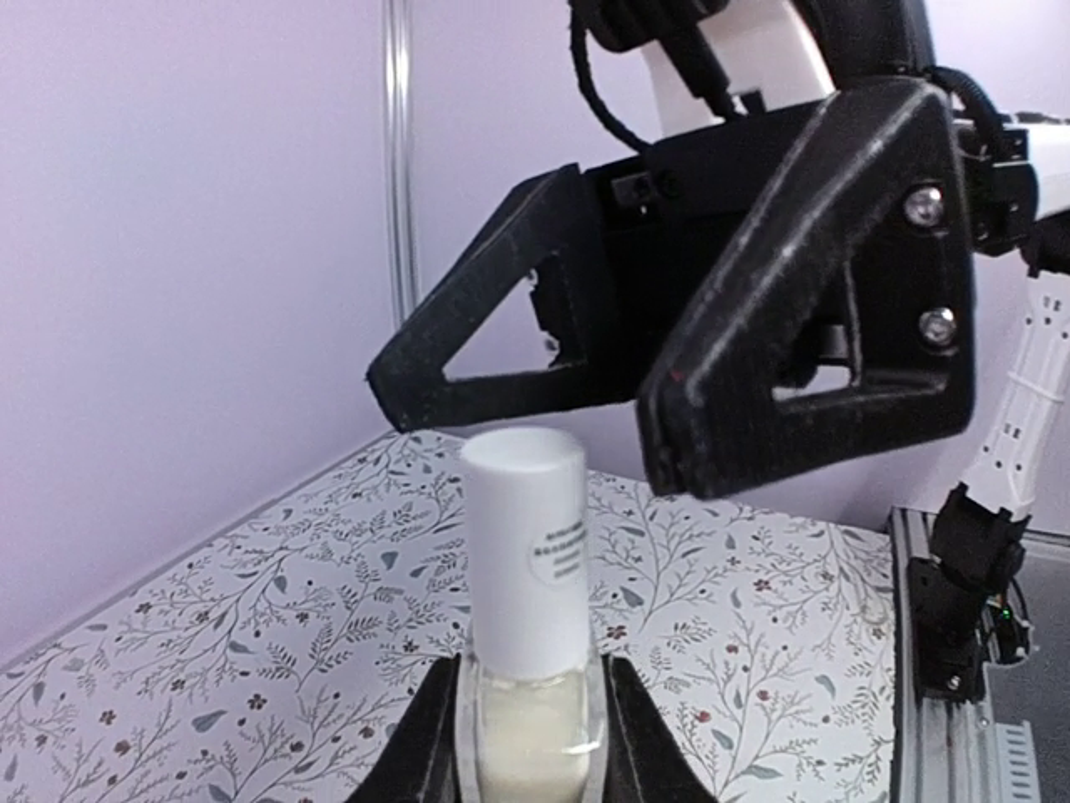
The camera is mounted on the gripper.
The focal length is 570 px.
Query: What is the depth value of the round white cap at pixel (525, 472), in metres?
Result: 0.061 metres
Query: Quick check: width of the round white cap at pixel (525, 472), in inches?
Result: 0.6 inches
